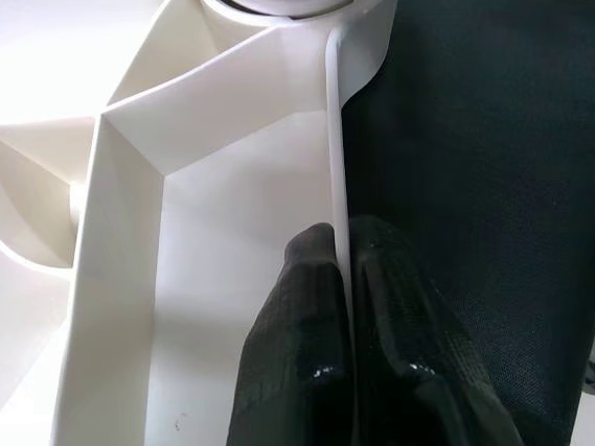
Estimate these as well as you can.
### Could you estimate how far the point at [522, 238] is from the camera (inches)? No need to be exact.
5 in

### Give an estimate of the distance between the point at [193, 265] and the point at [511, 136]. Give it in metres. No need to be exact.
0.12 m

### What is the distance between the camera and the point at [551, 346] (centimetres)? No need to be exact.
12 cm

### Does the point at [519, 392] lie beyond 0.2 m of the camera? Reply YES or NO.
NO

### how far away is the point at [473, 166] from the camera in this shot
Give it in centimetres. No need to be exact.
14 cm

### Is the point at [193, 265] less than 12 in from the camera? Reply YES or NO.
YES

